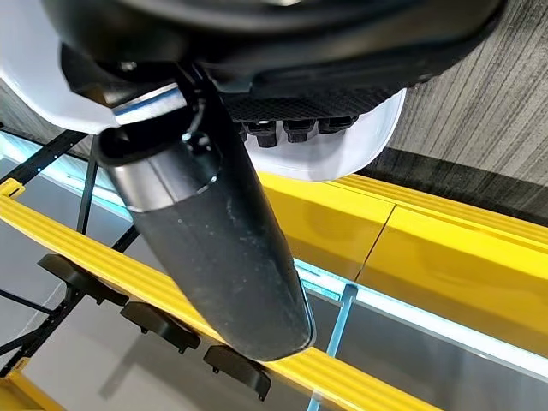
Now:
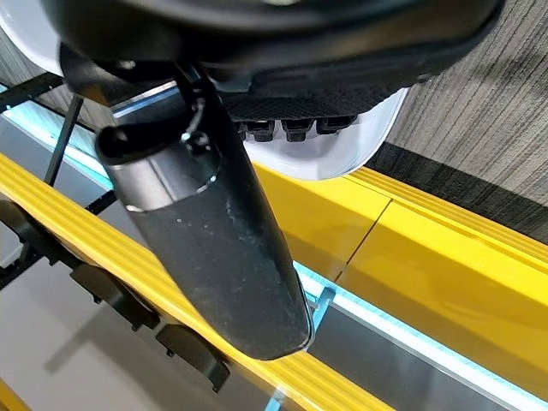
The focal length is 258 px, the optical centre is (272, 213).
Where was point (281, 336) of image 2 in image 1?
on the gripper
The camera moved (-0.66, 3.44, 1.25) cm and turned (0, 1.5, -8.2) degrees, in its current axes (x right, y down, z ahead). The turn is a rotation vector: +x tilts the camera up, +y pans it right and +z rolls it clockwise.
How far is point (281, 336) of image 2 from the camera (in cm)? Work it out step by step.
In image 1: it moves with the camera, so can't triangulate
Depth ≈ 7.7 cm
